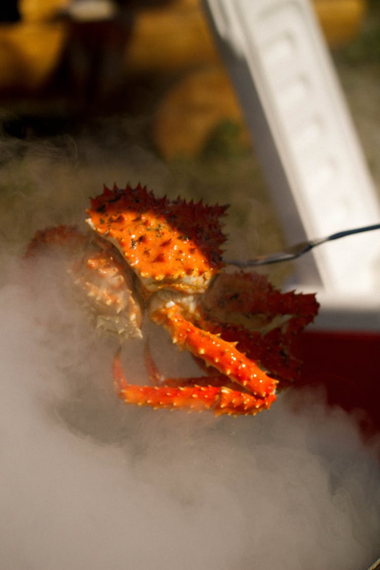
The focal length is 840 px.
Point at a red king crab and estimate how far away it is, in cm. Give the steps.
Position in the image: (183, 300)
Edge pixels: (87, 211), (276, 387)
Span in pixels = √((276 − 87)² + (387 − 211)²) = 258 px
Physical span ≈ 21.0 cm
Distance = focal length × physical span ÷ span in pixels = 840 × 21.0 ÷ 258 = 68.4 cm
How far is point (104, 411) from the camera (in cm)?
78.3
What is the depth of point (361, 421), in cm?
86.6
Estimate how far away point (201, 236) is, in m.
0.695
